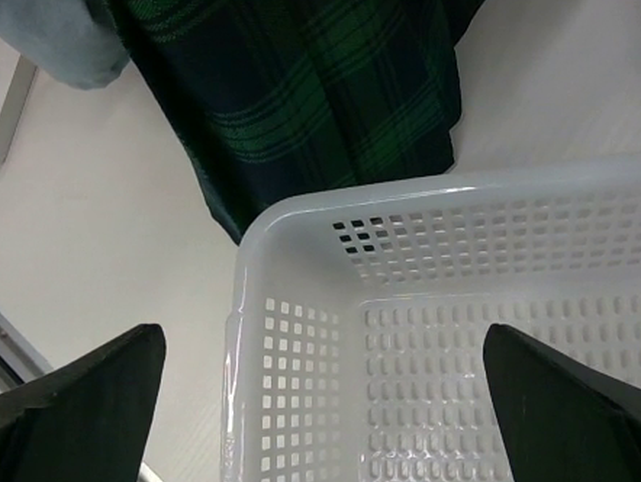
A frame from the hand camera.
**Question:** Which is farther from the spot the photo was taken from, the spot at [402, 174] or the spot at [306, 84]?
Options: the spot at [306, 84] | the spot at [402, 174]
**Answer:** the spot at [402, 174]

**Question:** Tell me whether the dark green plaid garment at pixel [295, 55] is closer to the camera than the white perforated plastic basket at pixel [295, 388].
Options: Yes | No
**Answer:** Yes

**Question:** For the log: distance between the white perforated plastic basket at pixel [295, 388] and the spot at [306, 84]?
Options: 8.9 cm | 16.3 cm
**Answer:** 16.3 cm

